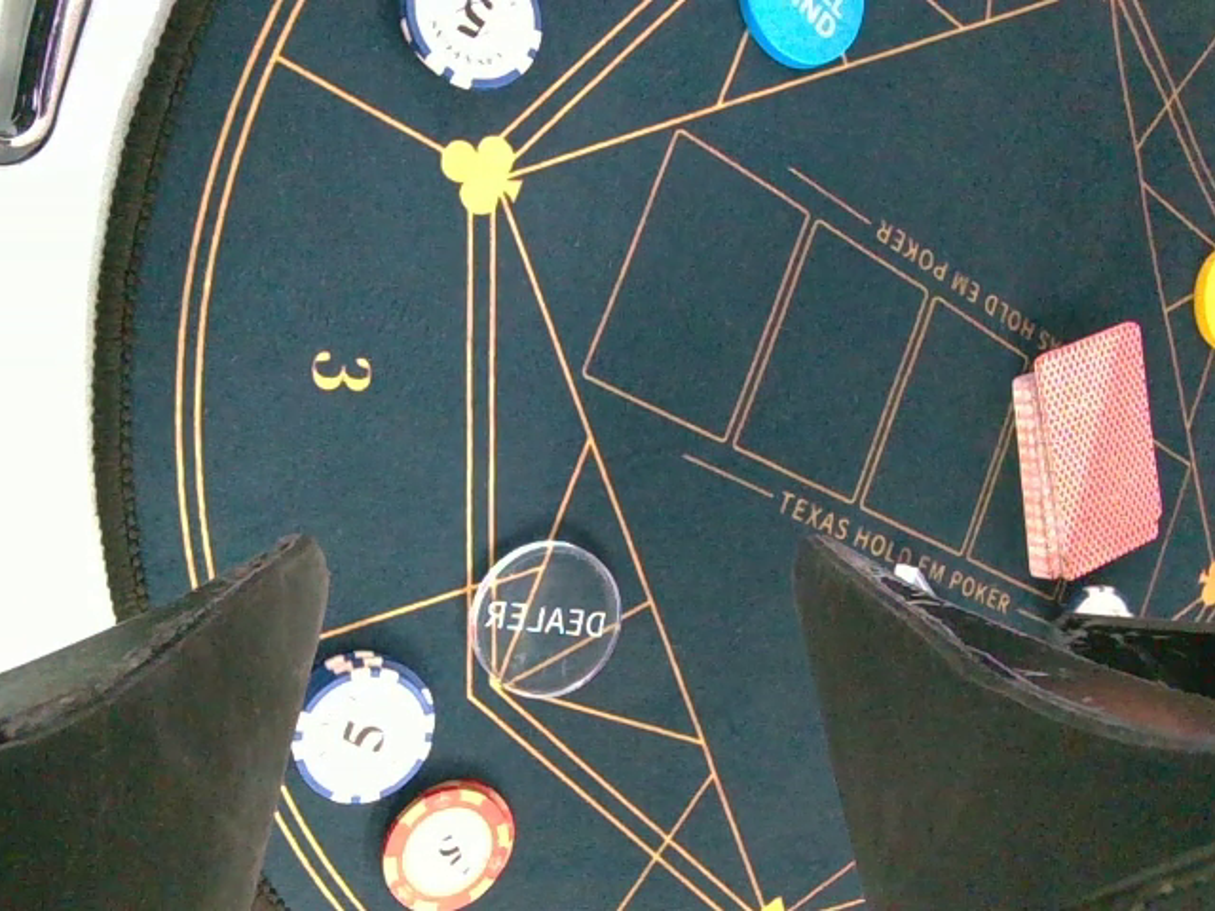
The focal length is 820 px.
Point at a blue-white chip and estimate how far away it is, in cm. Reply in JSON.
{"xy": [363, 729], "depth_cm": 23.5}
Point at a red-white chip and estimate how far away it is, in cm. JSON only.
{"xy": [448, 847], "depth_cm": 25.2}
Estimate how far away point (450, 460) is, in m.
0.249
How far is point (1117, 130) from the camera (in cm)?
35.0
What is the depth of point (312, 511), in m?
0.234
